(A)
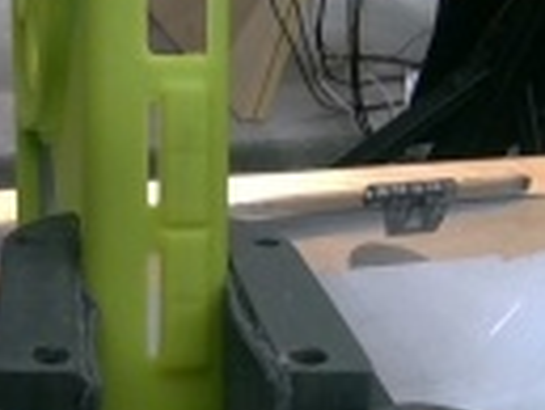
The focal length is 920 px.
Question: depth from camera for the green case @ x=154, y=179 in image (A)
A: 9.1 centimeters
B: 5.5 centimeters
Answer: A

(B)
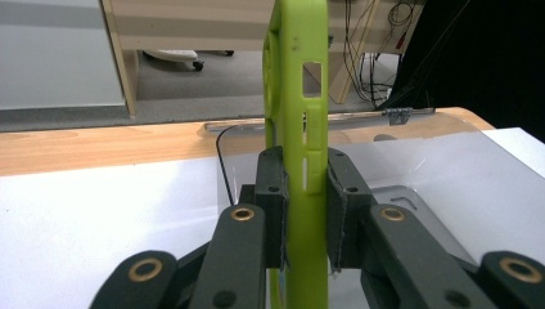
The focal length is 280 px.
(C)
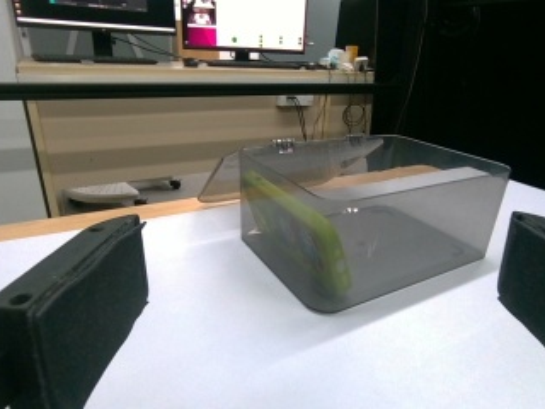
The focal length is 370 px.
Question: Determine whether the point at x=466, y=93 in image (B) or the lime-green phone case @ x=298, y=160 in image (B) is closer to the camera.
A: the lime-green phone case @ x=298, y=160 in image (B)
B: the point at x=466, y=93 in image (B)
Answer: A

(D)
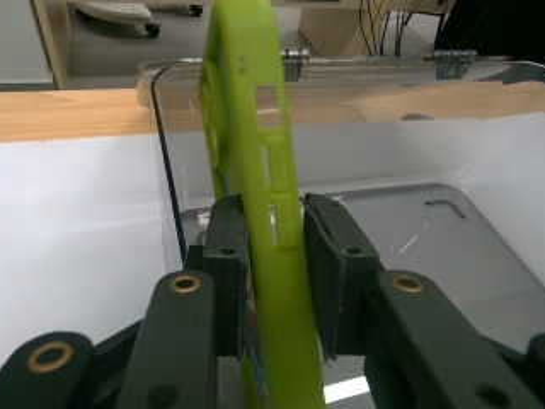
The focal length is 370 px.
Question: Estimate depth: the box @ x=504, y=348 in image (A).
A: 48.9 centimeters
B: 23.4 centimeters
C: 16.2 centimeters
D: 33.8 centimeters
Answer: D

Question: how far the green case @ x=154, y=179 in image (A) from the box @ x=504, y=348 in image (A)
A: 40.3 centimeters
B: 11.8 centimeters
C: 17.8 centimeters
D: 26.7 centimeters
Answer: D

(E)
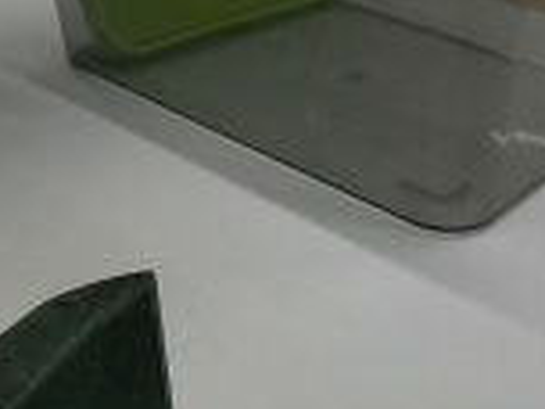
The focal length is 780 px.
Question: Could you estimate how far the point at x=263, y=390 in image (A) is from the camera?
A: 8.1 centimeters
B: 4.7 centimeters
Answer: A

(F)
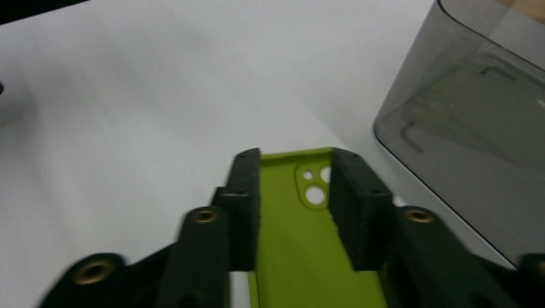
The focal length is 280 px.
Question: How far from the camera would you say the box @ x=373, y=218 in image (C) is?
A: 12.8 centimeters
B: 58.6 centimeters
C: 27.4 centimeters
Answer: C

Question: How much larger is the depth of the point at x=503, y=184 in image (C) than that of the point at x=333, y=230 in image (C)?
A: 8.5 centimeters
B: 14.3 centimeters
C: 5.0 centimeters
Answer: A

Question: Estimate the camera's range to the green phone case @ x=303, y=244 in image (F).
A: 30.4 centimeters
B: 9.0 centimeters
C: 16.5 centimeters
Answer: C

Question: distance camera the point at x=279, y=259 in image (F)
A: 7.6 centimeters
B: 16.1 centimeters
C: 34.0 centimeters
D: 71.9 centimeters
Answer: B

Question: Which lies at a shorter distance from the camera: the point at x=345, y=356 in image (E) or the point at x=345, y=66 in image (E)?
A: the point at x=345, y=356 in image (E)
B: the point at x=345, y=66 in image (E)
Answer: A

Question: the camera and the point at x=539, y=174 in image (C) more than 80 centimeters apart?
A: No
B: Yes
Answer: B

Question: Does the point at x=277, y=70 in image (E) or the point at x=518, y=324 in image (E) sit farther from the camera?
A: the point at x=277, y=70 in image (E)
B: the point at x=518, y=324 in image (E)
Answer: A

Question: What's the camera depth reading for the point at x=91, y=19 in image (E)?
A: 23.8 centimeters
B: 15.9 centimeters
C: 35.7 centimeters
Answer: C

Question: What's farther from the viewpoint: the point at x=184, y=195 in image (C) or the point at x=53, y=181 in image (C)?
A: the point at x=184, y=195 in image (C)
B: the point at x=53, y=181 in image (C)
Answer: A

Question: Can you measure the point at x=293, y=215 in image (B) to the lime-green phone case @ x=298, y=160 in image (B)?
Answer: 1.8 centimeters

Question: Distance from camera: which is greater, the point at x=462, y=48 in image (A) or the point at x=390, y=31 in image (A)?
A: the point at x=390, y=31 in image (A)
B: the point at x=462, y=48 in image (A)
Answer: A

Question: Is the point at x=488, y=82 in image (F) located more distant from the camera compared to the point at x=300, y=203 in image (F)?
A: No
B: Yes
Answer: A

